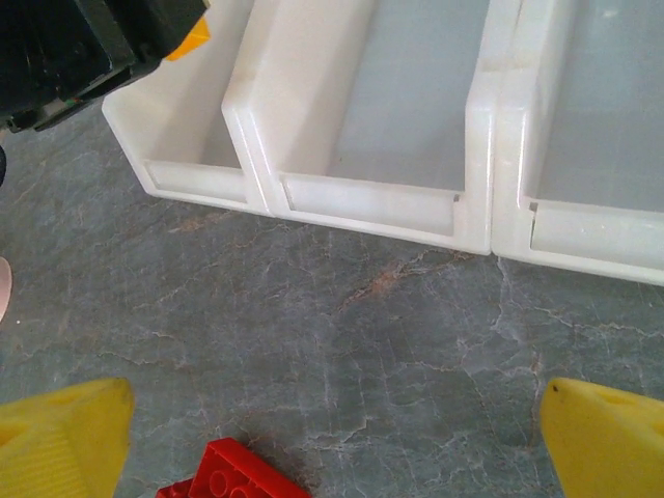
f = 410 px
whats closer to the camera the red brick at (223, 476) or the spot at (115, 323) The red brick at (223, 476).
Range to the spot at (334, 372), in centimetres? 22.6 centimetres.
How much distance separates the camera from the spot at (0, 283), in centimetres? 41.3 centimetres.
Tell me the distance from the viewpoint to the spot at (636, 19). Use centimetres. 19.1 centimetres.
how much farther is the spot at (534, 92) compared to the spot at (105, 414)
Use centimetres. 4.9 centimetres.
Can you measure the spot at (408, 157) to the red brick at (223, 476), in centimetres? 20.5 centimetres.
What's the depth of the spot at (408, 157) in this frame, in centimetres? 23.2 centimetres.
